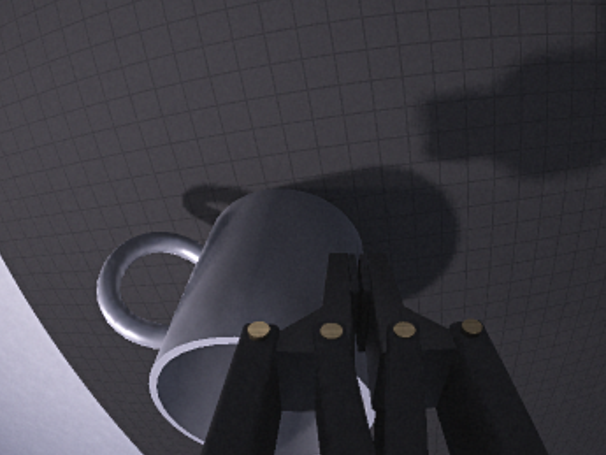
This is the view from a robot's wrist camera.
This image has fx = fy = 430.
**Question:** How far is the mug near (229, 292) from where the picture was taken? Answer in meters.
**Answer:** It's 0.145 m away.

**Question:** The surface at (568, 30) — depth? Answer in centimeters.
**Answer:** That's 15.3 cm.

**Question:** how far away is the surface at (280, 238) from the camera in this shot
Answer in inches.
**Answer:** 6.7 in from the camera.

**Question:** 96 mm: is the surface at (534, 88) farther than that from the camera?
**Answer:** Yes.

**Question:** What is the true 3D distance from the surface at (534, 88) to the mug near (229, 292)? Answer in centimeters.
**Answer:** Close to 16.0 cm.

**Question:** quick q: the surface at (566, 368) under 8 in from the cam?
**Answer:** No.

